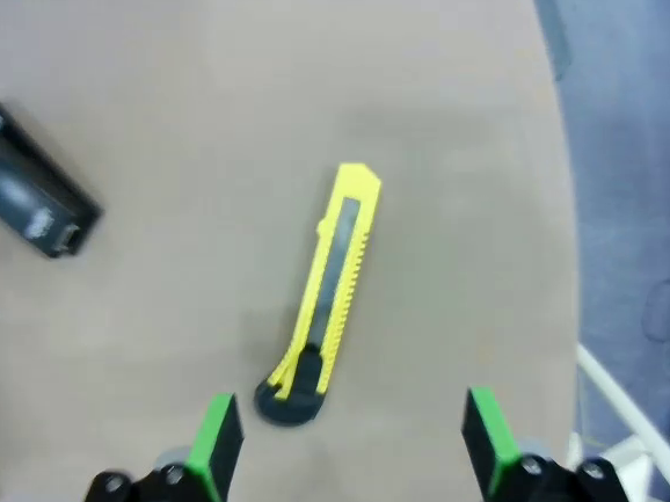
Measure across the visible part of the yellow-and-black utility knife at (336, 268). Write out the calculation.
Real size ≈ 14.6 cm
Opposite edges: (279, 424), (372, 172)
Apparent size = √((372 − 279)² + (424 − 172)²) = 269 px
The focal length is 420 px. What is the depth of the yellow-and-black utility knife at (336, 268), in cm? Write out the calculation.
Distance from the camera = focal length × real size ÷ apparent size = 420 × 14.6 ÷ 269 = 22.8 cm
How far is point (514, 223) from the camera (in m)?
0.225
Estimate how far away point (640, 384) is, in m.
1.362
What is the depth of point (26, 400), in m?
0.213
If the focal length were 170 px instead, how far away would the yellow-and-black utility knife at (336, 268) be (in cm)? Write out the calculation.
Distance from the camera = focal length × real size ÷ apparent size = 170 × 14.6 ÷ 269 = 9.2 cm
